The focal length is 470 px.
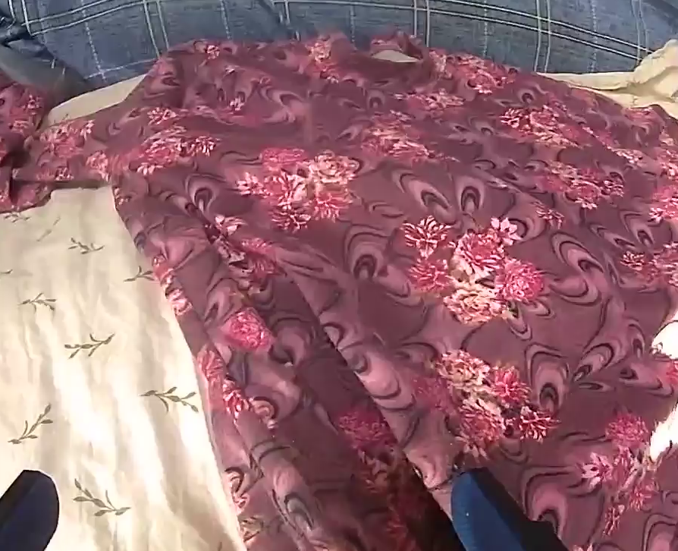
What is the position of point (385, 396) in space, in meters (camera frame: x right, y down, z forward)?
(0.019, 0.046, 0.174)

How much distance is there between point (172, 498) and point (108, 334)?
9.9cm

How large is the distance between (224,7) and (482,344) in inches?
15.35

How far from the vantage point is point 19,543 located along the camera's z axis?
0.216ft

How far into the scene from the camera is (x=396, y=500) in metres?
0.15

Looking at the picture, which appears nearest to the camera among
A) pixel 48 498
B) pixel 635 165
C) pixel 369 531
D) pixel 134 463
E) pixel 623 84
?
pixel 48 498

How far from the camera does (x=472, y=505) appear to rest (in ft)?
0.32

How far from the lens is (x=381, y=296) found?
0.689ft

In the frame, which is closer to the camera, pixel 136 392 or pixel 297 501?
pixel 297 501

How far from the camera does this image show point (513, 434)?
0.17 metres

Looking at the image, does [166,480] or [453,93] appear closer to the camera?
[166,480]

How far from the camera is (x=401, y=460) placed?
0.527 feet

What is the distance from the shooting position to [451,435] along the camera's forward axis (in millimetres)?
165

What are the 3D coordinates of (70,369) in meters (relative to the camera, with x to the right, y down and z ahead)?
(-0.137, 0.046, 0.205)

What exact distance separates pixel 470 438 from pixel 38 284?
0.26m

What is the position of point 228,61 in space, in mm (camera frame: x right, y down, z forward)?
(-87, -186, 360)

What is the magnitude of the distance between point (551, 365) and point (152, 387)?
181 mm

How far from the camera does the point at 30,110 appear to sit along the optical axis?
1.076 ft

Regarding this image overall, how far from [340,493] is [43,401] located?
6.12 inches

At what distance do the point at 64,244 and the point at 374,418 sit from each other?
23.0 cm

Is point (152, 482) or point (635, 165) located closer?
point (152, 482)

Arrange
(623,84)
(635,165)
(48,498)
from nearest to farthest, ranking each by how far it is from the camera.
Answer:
(48,498), (635,165), (623,84)

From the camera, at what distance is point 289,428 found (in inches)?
6.31
